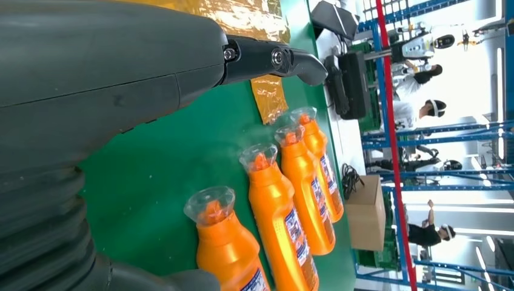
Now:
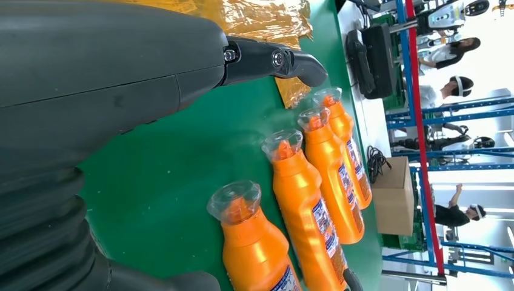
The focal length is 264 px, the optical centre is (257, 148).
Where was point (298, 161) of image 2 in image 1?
[273, 173]
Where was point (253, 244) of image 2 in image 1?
[225, 245]
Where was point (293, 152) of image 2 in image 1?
[268, 164]
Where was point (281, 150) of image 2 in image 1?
[257, 161]
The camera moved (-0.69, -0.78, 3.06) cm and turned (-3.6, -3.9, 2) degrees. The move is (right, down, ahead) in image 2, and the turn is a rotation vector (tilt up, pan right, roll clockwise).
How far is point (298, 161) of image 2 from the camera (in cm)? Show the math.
In image 1: (273, 173)
Lens distortion: small
Corrected for the turn = (273, 173) rotated by (3.6, 3.9, -2) degrees = (292, 156)
Parallax in x = 292 - 298 = -6 px, too small to triangulate
Depth by eye ~ 39.4 cm
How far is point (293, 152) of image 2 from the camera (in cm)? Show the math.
In image 1: (268, 164)
Lens distortion: small
Corrected for the turn = (268, 164) rotated by (3.6, 3.9, -2) degrees = (286, 147)
Parallax in x = 286 - 293 = -7 px, too small to triangulate
Depth by eye ~ 39.0 cm
